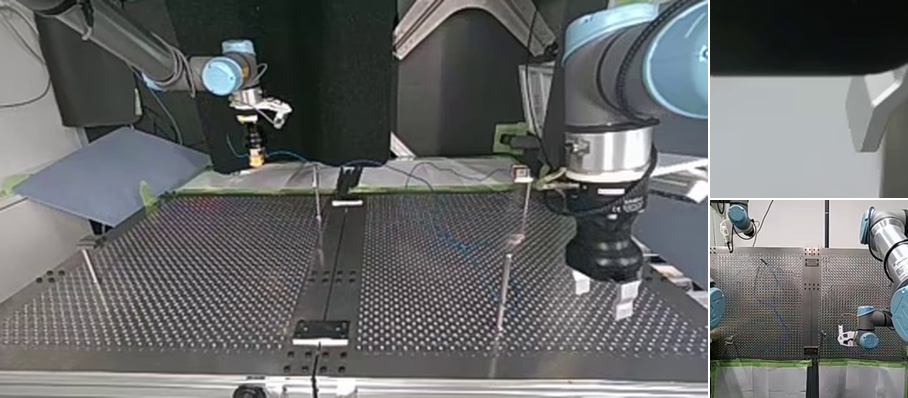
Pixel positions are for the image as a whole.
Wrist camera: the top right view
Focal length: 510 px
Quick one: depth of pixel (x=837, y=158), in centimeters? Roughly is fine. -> about 37 cm
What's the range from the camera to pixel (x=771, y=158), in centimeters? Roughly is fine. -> about 37 cm
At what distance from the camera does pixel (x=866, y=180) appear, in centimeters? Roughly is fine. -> about 35 cm
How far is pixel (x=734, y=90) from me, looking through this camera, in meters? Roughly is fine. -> about 0.41 m
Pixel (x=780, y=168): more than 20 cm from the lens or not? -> yes
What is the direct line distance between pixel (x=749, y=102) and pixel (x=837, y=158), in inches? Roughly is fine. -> about 3 in
